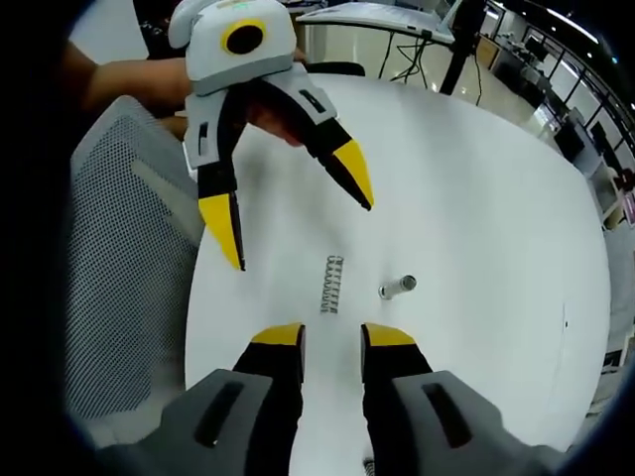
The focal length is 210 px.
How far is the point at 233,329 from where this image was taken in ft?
0.57

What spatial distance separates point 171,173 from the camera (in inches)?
7.53

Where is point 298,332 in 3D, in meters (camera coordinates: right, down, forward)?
(-0.014, 0.049, 0.097)

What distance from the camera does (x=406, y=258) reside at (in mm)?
203

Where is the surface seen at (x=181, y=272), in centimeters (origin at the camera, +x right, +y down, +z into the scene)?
(-18.1, 4.6, 21.5)

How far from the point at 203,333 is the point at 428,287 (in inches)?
9.22

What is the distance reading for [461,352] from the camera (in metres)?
0.16

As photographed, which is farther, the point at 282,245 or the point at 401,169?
the point at 401,169

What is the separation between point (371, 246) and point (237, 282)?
13.9 cm

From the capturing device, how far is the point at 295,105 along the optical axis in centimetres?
11.9

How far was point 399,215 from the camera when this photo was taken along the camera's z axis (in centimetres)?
22.1

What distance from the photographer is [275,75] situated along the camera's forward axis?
0.11 meters

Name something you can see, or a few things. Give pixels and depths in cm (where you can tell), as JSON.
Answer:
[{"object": "grey mesh chair", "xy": [130, 257]}, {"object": "pin", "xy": [397, 289], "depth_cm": 14.7}, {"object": "spring", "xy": [332, 284], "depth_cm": 19.3}]

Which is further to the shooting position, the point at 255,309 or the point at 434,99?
the point at 434,99

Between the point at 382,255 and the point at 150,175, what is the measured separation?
267 millimetres

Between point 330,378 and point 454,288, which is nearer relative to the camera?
point 330,378

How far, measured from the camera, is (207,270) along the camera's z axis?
197 millimetres

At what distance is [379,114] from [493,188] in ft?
0.71
